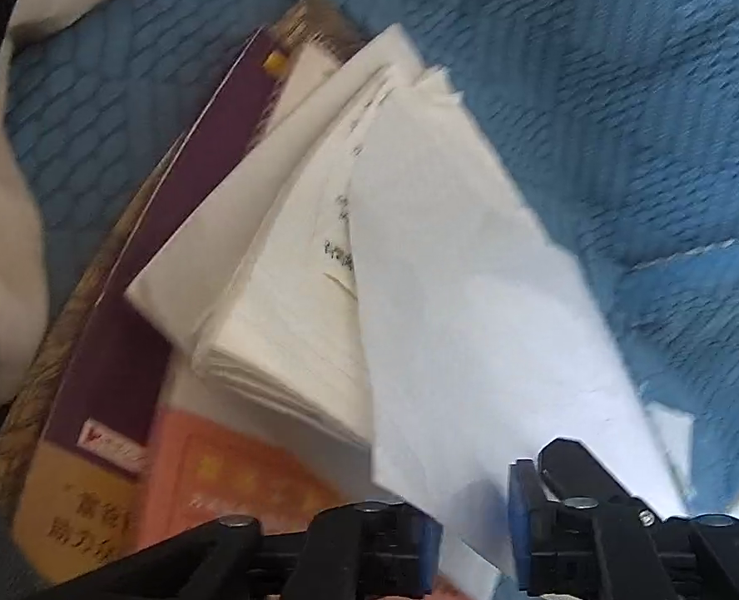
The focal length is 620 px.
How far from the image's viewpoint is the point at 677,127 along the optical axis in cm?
38.1

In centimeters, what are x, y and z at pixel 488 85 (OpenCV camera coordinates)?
(7.2, -13.9, 37.8)

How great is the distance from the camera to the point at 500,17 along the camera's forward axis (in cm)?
36.8

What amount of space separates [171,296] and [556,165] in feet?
1.078

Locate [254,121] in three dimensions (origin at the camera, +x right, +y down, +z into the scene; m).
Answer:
(-0.044, -0.065, 0.220)

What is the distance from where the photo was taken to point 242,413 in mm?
186

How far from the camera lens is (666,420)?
487mm

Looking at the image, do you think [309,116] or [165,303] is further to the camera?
[309,116]

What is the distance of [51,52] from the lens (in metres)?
0.188

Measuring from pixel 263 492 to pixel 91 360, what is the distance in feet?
0.212

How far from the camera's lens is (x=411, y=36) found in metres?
0.337

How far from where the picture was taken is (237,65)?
0.227m

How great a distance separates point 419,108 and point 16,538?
0.226 metres

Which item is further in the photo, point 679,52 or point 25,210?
point 679,52

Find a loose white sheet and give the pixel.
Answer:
(478, 303)

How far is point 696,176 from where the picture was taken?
15.57 inches

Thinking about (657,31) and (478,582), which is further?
(657,31)
